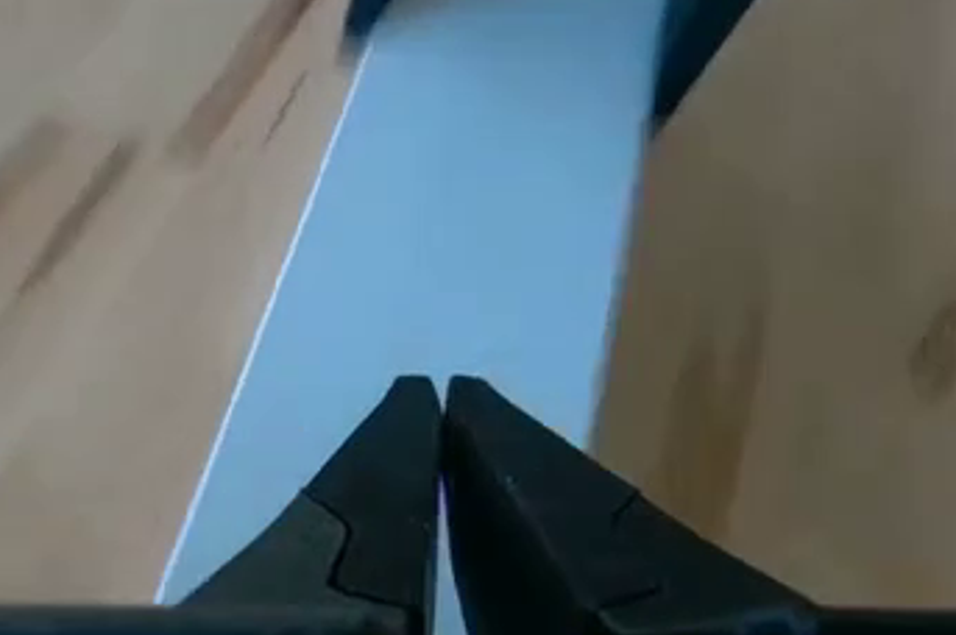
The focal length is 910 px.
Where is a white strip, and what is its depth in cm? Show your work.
Position in the image: (450, 271)
Opposite edges: (333, 143), (622, 254)
Span in the image = sqrt((622 - 333)^2 + (254 - 143)^2) = 310 px
Physical span: about 4.5 cm
Distance = focal length * physical span / span in the image = 910 * 4.5 / 310 = 13.2 cm
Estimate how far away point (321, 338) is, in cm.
11.7
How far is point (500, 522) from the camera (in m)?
0.077
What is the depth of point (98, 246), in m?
0.199
